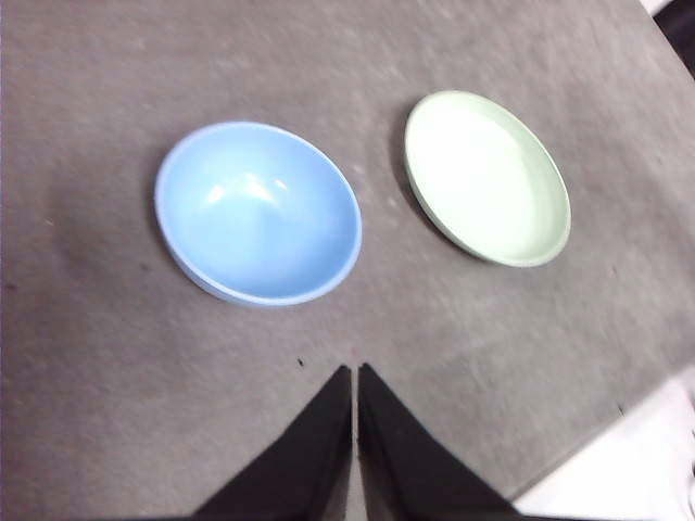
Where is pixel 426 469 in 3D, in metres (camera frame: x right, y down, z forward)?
(0.011, 0.032, 0.076)

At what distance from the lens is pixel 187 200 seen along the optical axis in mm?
335

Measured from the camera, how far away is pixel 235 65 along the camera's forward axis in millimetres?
434

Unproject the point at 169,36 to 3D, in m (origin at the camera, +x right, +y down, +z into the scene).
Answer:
(-0.156, -0.189, 0.416)

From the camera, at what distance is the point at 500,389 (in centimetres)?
41.7

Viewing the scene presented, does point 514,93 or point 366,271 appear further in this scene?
point 514,93

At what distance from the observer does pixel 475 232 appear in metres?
0.475

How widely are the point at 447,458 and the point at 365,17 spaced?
553 millimetres

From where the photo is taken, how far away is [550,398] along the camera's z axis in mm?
437

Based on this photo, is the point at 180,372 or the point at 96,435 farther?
the point at 180,372

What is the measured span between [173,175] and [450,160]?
11.45 inches

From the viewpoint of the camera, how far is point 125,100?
0.373m

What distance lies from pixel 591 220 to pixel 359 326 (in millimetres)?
348

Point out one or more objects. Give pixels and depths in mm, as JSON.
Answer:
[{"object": "bowl", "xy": [258, 212], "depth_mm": 372}]

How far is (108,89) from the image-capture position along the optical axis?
37.0 centimetres

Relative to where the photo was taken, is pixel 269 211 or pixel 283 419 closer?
pixel 283 419

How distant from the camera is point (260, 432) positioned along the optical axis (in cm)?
31.7

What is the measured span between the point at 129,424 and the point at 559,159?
539 millimetres
